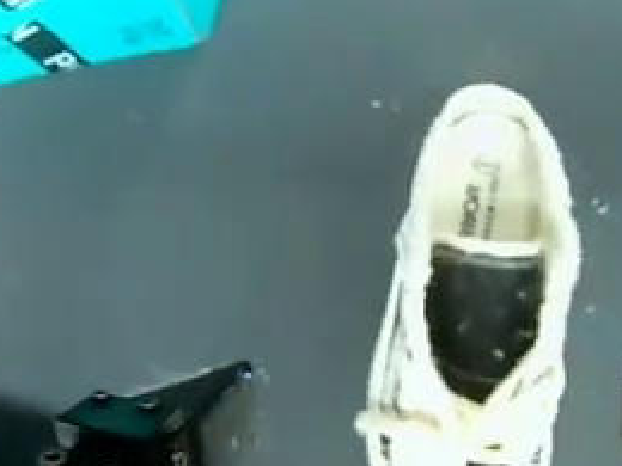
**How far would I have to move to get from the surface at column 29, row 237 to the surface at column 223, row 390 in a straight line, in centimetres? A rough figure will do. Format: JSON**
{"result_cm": 37}

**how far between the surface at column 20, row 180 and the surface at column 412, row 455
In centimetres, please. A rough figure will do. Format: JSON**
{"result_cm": 40}

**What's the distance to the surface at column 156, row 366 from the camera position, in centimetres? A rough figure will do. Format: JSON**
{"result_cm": 33}

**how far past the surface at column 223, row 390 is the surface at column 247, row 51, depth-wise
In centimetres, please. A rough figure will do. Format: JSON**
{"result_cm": 28}

